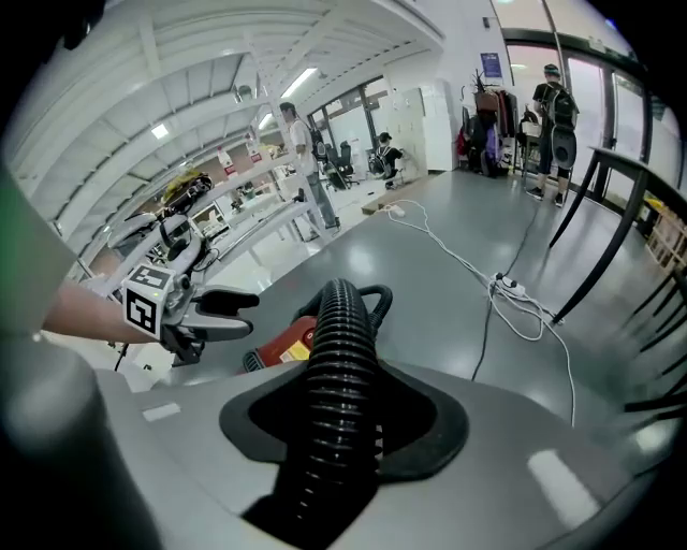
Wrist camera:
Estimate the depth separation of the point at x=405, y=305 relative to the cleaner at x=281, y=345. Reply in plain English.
It's 46.8 cm farther away.
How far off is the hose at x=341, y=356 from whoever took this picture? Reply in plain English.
Roughly 8.9 cm.
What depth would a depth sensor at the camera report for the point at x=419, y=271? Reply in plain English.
87.8 cm, roughly.
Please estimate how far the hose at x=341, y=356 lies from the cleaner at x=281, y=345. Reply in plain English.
About 23.9 cm apart.
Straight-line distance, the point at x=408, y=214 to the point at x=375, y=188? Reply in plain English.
Around 229.3 cm, point to point.
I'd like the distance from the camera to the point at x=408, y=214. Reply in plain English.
The point at x=408, y=214 sits about 137.7 cm away.
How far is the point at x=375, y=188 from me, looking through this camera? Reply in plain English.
Close to 321.7 cm.
